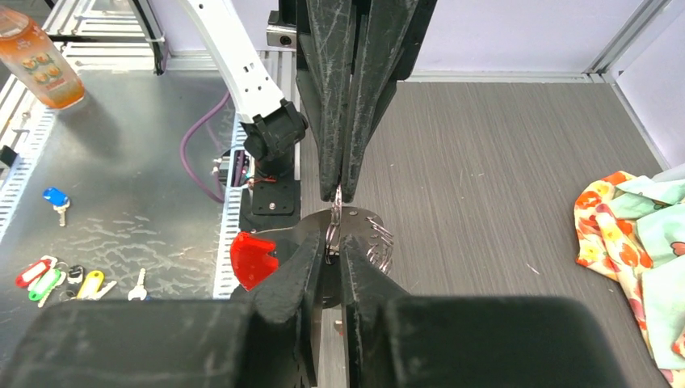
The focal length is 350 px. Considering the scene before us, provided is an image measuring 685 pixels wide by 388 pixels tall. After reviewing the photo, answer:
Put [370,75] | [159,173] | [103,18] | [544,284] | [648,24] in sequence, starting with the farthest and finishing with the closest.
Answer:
[103,18] > [648,24] > [159,173] > [544,284] > [370,75]

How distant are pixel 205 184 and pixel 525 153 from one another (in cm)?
60.3

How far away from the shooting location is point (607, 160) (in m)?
0.678

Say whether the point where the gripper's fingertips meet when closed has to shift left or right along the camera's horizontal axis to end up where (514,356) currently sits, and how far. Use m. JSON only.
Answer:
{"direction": "right", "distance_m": 0.019}

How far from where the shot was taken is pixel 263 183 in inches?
23.60

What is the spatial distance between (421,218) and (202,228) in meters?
0.363

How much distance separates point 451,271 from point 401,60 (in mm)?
445

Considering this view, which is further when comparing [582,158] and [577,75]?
[577,75]

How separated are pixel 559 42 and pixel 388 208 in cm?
59.3

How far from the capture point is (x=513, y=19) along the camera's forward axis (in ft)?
2.421

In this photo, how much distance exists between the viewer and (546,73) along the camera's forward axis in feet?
2.739

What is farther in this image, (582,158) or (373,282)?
(582,158)

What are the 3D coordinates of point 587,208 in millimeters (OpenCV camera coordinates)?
(425, 17, 589)

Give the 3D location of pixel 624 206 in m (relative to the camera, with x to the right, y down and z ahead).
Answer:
(0.462, 0.013, 0.558)

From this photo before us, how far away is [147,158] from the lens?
62.4 cm

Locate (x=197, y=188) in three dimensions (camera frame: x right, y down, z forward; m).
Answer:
(-0.242, -0.017, 0.600)

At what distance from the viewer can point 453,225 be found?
0.592 meters

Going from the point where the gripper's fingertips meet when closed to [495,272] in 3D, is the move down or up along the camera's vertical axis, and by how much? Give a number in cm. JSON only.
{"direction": "down", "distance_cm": 10.1}

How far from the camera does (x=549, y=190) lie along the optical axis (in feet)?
2.090

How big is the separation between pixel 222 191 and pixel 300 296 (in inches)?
21.80

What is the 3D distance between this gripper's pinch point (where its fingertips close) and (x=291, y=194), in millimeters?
451

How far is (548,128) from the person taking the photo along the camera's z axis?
0.712 m

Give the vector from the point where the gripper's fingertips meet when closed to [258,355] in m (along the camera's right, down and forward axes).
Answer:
(-0.008, 0.003, -0.104)

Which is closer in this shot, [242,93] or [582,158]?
[242,93]

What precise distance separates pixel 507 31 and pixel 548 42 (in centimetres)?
10.9

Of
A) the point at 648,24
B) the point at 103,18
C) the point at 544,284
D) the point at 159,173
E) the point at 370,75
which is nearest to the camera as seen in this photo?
the point at 370,75

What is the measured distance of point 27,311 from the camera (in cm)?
48.8
